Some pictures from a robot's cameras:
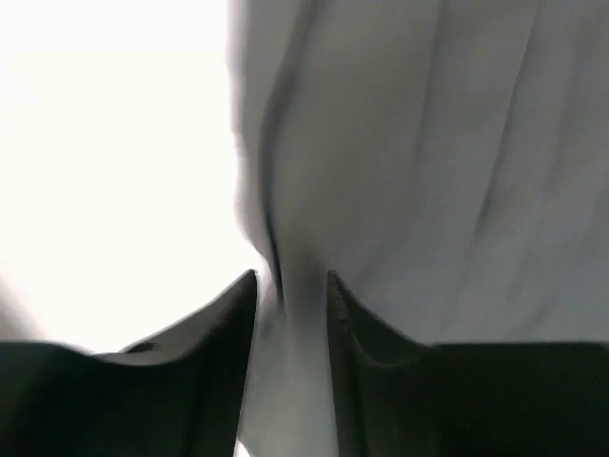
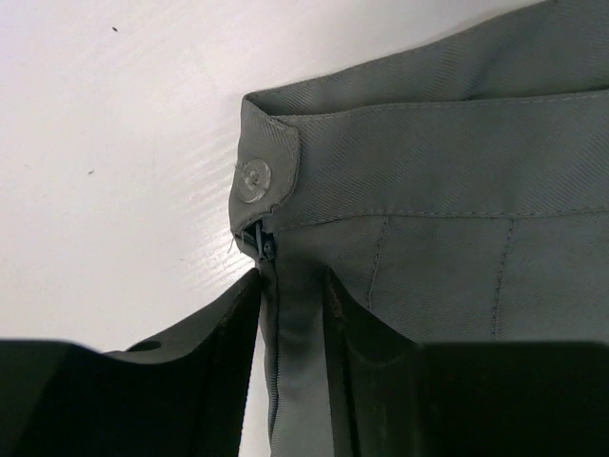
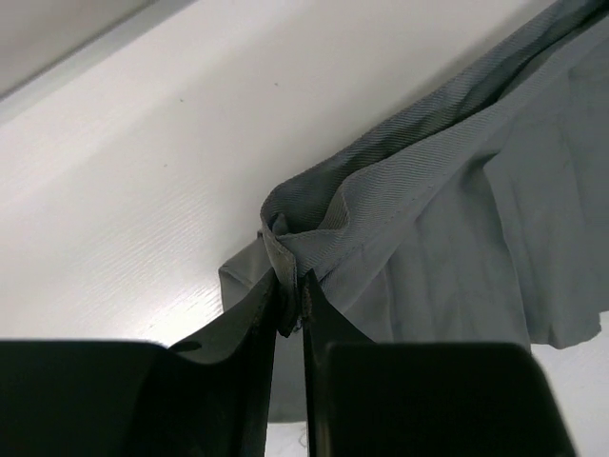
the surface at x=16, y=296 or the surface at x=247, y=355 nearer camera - the surface at x=247, y=355
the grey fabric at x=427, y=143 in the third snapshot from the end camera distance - 0.204 meters
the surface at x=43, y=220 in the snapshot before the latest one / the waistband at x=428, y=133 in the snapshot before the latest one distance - 0.178 meters
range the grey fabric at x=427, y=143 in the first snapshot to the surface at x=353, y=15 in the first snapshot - 0.076 meters
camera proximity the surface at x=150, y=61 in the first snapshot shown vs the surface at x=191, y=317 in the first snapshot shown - the surface at x=191, y=317 in the first snapshot shown
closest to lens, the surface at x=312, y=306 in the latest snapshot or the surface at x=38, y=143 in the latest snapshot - the surface at x=312, y=306 in the latest snapshot
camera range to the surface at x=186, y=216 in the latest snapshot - 0.329 meters
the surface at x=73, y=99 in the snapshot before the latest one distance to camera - 0.159 meters
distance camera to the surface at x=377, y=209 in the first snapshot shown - 0.221 meters
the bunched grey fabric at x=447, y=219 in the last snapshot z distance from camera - 0.322 meters
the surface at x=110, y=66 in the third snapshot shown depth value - 0.324 meters
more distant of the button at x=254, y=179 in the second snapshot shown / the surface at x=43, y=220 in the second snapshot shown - the surface at x=43, y=220 in the second snapshot shown
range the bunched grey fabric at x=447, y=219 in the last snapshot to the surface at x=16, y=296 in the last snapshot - 0.370 meters
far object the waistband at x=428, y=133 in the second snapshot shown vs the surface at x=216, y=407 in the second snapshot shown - the waistband at x=428, y=133 in the second snapshot shown
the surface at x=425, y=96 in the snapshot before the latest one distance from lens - 0.124 meters
